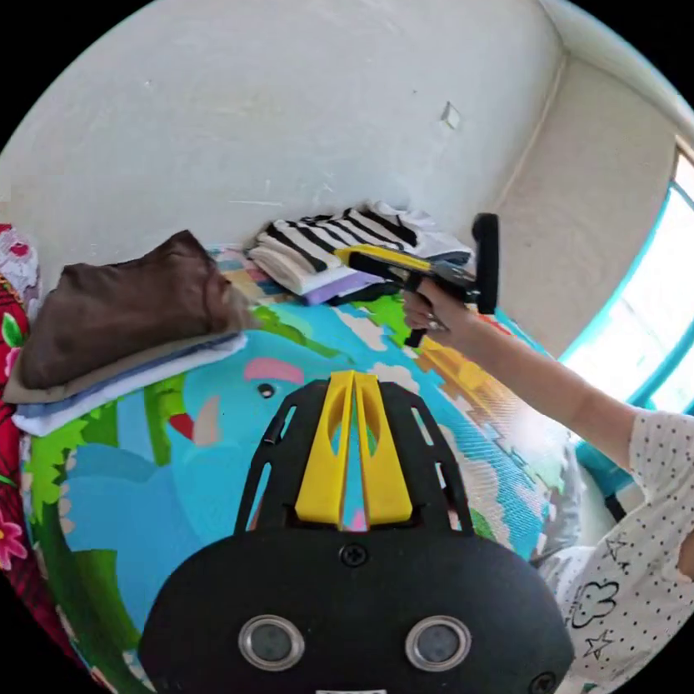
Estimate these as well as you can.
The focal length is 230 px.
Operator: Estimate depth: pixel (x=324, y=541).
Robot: It's about 1.7 inches away.
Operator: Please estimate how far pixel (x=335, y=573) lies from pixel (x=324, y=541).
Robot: The distance is about 0.3 inches.
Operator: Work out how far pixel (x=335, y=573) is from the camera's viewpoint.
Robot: Maybe 1.4 inches.
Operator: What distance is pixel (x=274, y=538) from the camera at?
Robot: It's roughly 1.7 inches from the lens.
